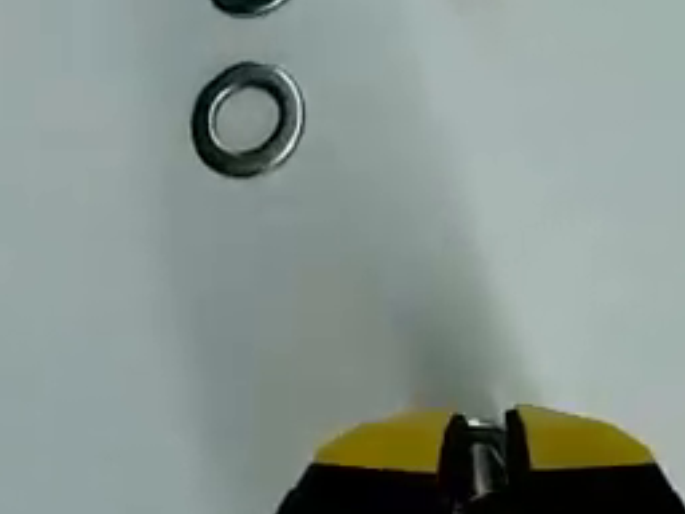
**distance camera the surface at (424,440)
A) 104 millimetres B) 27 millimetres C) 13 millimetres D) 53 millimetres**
A

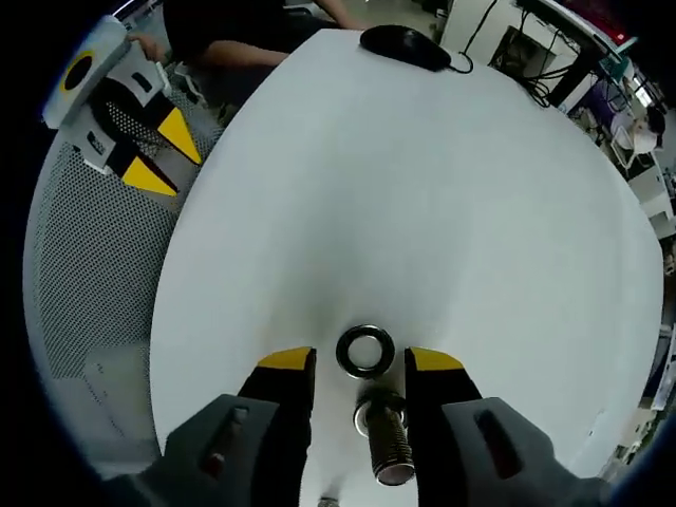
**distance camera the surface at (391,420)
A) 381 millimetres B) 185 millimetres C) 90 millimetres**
C

